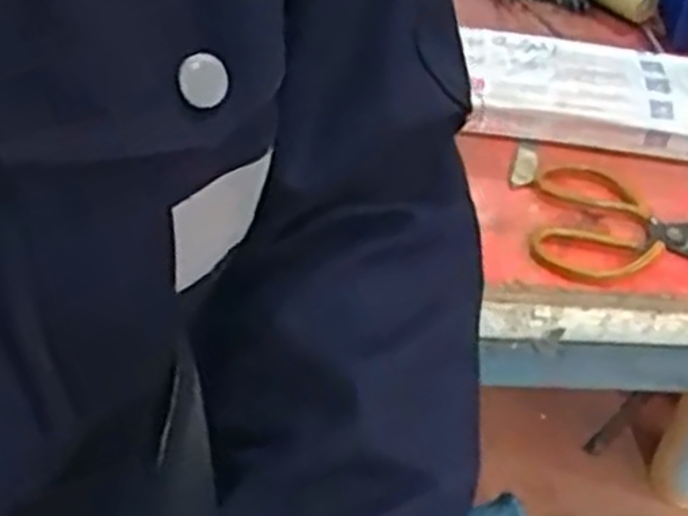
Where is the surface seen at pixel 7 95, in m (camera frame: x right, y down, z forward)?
(-0.075, -0.037, 0.231)

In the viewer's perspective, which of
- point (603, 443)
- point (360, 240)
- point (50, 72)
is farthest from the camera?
point (603, 443)

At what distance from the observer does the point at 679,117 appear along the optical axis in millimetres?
740

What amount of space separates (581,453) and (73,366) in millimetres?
718

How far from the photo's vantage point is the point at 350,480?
0.31 m

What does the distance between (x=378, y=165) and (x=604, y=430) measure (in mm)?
655

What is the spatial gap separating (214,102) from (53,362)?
8.4 cm

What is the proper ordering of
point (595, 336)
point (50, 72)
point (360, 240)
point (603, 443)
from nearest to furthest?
point (50, 72)
point (360, 240)
point (595, 336)
point (603, 443)

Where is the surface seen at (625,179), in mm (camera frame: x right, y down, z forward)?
(218, -61, 728)

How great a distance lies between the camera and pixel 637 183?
727 mm

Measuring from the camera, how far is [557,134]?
75.4 cm

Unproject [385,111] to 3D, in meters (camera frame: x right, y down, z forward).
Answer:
(0.014, -0.050, 0.328)

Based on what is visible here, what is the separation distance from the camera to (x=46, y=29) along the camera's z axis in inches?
9.04

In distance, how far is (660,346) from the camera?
67.8cm

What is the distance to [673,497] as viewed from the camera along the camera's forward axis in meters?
0.84

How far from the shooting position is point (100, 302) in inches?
11.00

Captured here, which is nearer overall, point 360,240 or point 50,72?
point 50,72

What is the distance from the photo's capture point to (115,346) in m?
0.30

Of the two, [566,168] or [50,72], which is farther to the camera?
[566,168]

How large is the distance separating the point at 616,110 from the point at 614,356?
20.2 centimetres

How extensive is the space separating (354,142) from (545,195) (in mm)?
427

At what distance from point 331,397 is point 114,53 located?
13.4 centimetres
